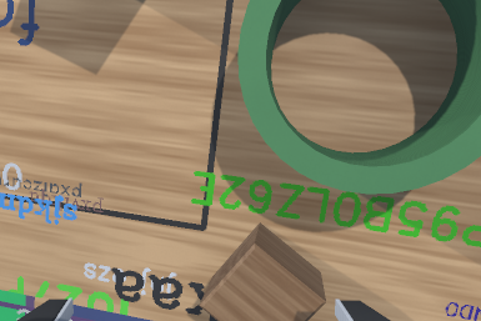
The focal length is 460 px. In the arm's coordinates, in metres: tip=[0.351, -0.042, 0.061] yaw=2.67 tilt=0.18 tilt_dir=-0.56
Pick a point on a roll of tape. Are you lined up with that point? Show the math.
Roll of tape: at (475, 6)
Going straight down, the gripper lands at: (231, 239)
Offset right in the picture ≈ 0.089 m
Offset up in the picture ≈ 0.099 m
Picture right, in the arm's axes = (cos(yaw), sin(yaw)) = (cos(2.67), sin(2.67)) = (-0.891, 0.454)
Picture up, in the arm's axes = (-sin(yaw), cos(yaw)) = (-0.454, -0.891)
Move = offset right * picture right + offset up * picture up = 0.089 * (-0.891, 0.454) + 0.099 * (-0.454, -0.891) = (-0.124, -0.048) m
Goal = tip + move = (0.351, -0.042) + (-0.124, -0.048) = (0.227, -0.090) m
Length of the move = sqrt((-0.124)^2 + (-0.048)^2) = 0.133 m
Lined up (within 0.02 m)? 0.133 >= 0.02, so no
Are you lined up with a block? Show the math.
Block: at (264, 292)
Going straight down, the gripper lands at: (231, 239)
Offset right in the picture ≈ 0.018 m
Offset up in the picture ≈ -0.011 m
Picture right, in the arm's axes = (cos(yaw), sin(yaw)) = (cos(2.67), sin(2.67)) = (-0.891, 0.454)
Picture up, in the arm's axes = (-sin(yaw), cos(yaw)) = (-0.454, -0.891)
Move = offset right * picture right + offset up * picture up = 0.018 * (-0.891, 0.454) + (-0.011) * (-0.454, -0.891) = (-0.011, 0.018) m
Goal = tip + move = (0.351, -0.042) + (-0.011, 0.018) = (0.340, -0.024) m
Length of the move = sqrt((-0.011)^2 + 0.018^2) = 0.021 m
Lined up (within 0.02 m)? 0.021 >= 0.02, so no
